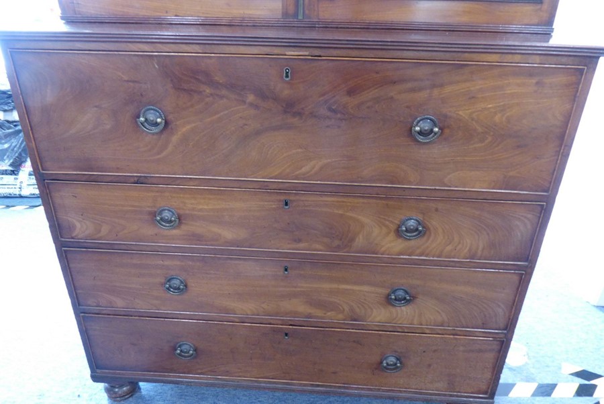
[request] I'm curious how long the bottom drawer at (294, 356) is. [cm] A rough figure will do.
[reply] approximately 102 centimeters
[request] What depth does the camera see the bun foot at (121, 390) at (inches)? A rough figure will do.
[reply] approximately 59 inches
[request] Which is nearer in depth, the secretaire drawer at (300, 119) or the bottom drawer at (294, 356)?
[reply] the secretaire drawer
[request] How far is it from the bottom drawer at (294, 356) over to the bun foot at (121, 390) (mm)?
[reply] approximately 500 millimeters
